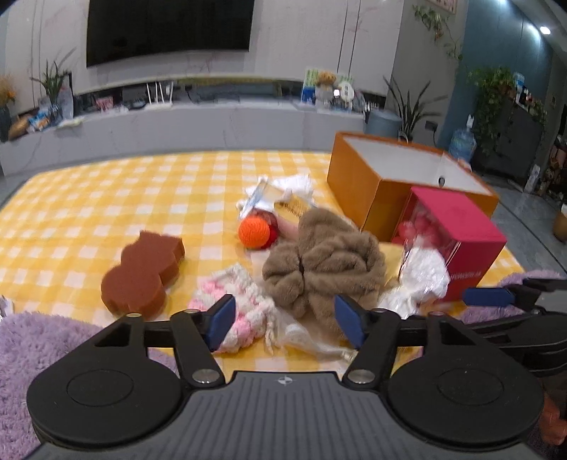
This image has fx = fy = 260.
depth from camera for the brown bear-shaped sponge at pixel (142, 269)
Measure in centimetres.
26.5 centimetres or so.
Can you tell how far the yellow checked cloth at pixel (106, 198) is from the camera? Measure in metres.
Depth: 0.418 metres.
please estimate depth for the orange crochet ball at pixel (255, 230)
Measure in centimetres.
Depth: 34.0 centimetres.
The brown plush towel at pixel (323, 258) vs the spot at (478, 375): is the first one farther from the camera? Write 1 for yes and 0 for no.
1
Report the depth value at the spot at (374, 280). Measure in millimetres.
It's about 247 millimetres away.
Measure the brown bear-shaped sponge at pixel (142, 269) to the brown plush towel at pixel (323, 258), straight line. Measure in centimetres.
About 19.7 centimetres.
